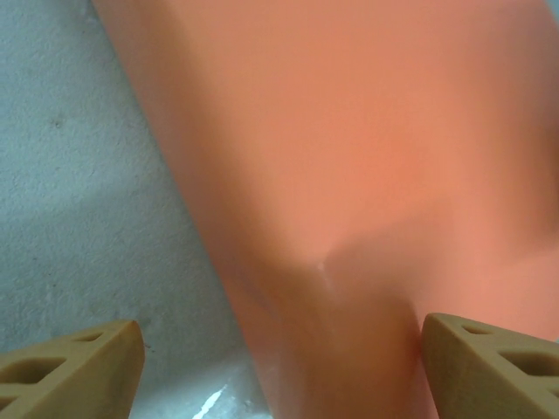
- the spot at pixel (397, 161) camera depth: 10.0 cm
- camera-nearest of the spot at pixel (245, 209) and the spot at pixel (69, 79): The spot at pixel (245, 209)
- the spot at pixel (247, 193) distance to camera: 8.5 cm
- estimated depth of the spot at pixel (425, 342): 9.2 cm
- sensor-to-spot at pixel (416, 264) distance: 10.0 cm
